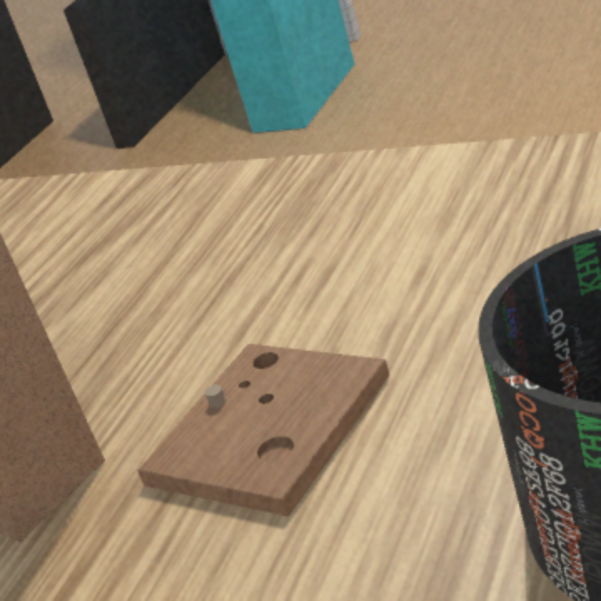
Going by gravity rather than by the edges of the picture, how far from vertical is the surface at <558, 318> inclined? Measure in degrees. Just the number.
1

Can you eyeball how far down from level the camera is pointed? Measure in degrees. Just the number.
30

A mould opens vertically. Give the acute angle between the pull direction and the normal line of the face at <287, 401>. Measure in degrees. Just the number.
0

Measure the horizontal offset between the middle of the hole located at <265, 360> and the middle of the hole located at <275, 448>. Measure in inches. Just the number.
3

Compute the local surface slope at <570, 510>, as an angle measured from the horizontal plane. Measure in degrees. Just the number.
89

